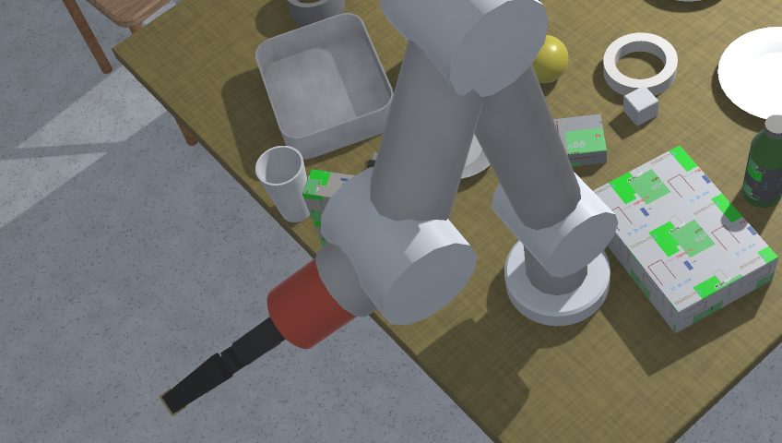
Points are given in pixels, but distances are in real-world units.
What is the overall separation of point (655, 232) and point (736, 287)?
0.124 meters

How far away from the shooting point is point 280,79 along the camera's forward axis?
5.776 ft

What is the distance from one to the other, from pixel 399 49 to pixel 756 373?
102.1cm

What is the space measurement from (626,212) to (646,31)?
1.253 feet

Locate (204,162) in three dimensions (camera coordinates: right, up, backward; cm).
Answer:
(-46.3, 14.5, -270.9)

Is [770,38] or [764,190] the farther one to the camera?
[770,38]

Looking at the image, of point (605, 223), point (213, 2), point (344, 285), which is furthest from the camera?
point (213, 2)

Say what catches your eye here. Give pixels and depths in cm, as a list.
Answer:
- bin [325,85]: 173.9 cm

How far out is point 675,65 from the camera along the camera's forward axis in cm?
162.8

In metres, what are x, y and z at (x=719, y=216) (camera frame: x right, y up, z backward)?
(0.432, 0.007, -1.436)

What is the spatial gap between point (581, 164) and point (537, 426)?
1.336ft

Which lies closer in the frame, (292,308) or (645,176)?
(292,308)

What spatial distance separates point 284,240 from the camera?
254.5 centimetres

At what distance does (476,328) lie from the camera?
146.7 centimetres

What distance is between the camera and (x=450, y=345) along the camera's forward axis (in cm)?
145.9

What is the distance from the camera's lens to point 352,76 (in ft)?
5.714

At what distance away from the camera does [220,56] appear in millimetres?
1813

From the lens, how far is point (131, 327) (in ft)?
8.134
